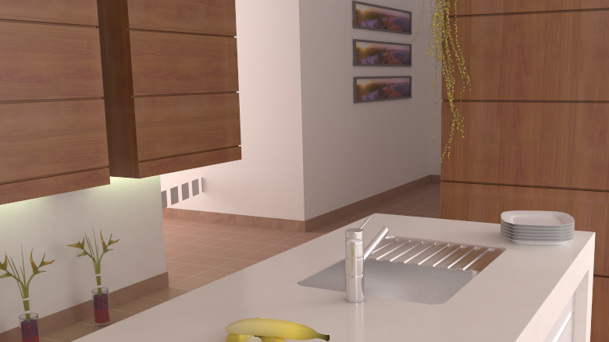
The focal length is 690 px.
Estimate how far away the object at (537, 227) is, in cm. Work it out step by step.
Endpoints: (500, 225), (574, 225)
True span: about 23.6 cm
Apparent span = 574 - 500 = 74 px
Distance = focal length * true span / apparent span = 690 * 23.6 / 74 = 220.1 cm
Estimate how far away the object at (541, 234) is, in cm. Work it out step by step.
Endpoints: (503, 235), (573, 235)
True span: about 22.8 cm
Apparent span = 573 - 503 = 70 px
Distance = focal length * true span / apparent span = 690 * 22.8 / 70 = 224.7 cm
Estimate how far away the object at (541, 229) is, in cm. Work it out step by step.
Endpoints: (500, 228), (573, 230)
True span: about 23.5 cm
Apparent span = sqrt((573 - 500)^2 + (230 - 228)^2) = 73 px
Distance = focal length * true span / apparent span = 690 * 23.5 / 73 = 222.1 cm
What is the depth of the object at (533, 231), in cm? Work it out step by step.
Endpoints: (500, 231), (573, 233)
True span: about 23.5 cm
Apparent span = sqrt((573 - 500)^2 + (233 - 231)^2) = 73 px
Distance = focal length * true span / apparent span = 690 * 23.5 / 73 = 222.1 cm
